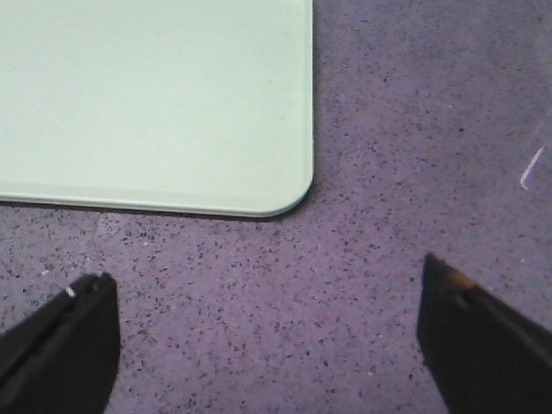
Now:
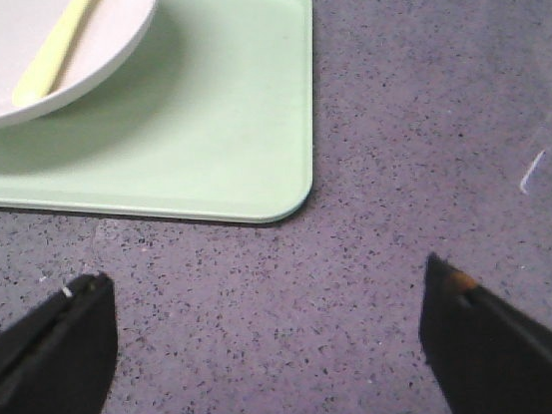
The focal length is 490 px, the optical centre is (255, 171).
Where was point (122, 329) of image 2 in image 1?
[124, 322]
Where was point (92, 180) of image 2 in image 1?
[93, 174]
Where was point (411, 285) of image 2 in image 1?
[412, 279]
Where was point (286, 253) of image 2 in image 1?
[287, 247]
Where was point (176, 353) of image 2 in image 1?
[177, 346]
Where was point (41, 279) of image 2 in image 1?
[43, 273]
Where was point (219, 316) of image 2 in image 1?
[220, 309]
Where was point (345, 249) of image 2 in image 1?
[346, 243]
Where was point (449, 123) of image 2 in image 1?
[450, 117]
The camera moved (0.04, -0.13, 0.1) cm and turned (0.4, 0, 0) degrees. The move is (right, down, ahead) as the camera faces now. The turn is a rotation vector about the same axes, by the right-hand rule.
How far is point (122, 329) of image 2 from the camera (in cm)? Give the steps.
Same point in image 1: (124, 322)
Lens distortion: small
With the camera's turn undone = (124, 322) rotated by (-0.4, 0, 0) degrees = (124, 326)
Parallax in y = 326 - 329 = -3 px, too small to triangulate
Depth ~ 25.9 cm
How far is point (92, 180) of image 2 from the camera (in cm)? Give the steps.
Same point in image 1: (93, 174)
Lens distortion: small
With the camera's turn undone = (93, 174) rotated by (-0.4, 0, 0) degrees = (93, 177)
Parallax in y = 177 - 180 = -3 px, too small to triangulate
Depth ~ 31.8 cm
